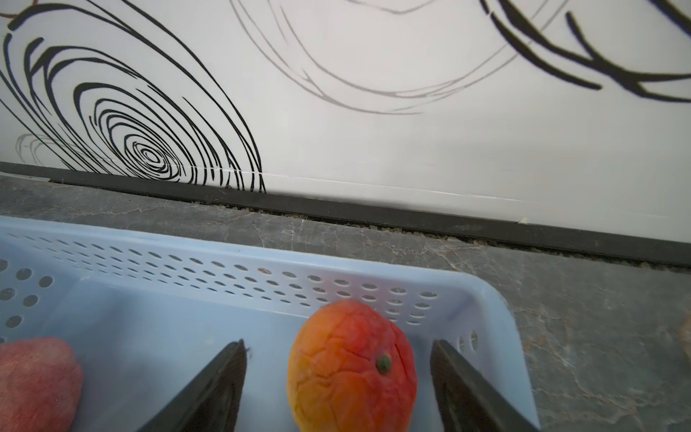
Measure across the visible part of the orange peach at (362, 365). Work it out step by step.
Real size ≈ 5.6 cm
Opposite edges: (288, 365), (414, 365)
Size in the image = 414 - 288 = 126 px
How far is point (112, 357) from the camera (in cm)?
18.2
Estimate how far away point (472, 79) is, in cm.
16.3
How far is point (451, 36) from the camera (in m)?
0.149
